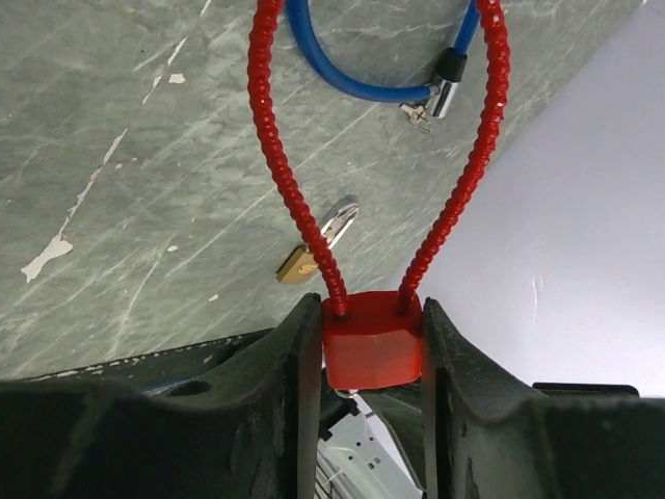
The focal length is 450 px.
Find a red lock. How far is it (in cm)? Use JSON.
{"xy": [373, 338], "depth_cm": 13.8}
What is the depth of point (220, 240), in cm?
37.2
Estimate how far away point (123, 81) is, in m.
0.217
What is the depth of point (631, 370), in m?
0.732
